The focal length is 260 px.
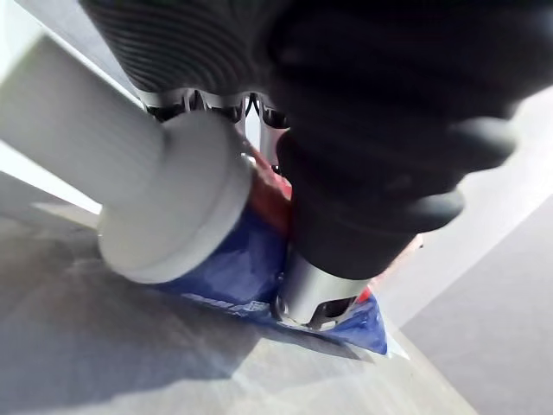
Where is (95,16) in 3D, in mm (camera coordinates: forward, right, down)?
(63, -46, -49)

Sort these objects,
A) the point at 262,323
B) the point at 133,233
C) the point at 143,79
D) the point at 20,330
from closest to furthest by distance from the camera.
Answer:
the point at 20,330, the point at 133,233, the point at 143,79, the point at 262,323

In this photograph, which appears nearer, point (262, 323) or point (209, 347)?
point (209, 347)

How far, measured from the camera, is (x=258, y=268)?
0.077m

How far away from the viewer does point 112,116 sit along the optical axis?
5.4 cm

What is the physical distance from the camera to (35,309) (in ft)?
0.152

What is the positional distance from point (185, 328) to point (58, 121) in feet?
0.189

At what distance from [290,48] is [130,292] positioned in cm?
7.4

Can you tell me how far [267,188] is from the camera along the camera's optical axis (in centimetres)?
7.4

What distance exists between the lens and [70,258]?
71 millimetres

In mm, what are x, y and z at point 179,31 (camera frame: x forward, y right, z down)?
(62, -25, -44)

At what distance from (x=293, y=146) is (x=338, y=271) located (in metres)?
0.035

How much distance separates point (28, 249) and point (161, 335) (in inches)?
1.43

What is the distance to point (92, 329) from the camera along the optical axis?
52mm

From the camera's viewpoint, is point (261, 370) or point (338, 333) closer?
point (261, 370)

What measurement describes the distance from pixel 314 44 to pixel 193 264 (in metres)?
0.053

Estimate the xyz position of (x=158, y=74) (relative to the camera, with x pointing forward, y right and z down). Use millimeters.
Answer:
(80, -38, -43)

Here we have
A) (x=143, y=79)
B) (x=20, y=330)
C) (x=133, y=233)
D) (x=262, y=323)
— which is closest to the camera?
(x=20, y=330)

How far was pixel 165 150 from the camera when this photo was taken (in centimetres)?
6.3

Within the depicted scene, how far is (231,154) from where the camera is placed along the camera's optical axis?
0.065 metres

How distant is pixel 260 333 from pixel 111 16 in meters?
0.108

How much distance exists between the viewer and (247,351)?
8.6cm

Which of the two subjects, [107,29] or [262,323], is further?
[262,323]
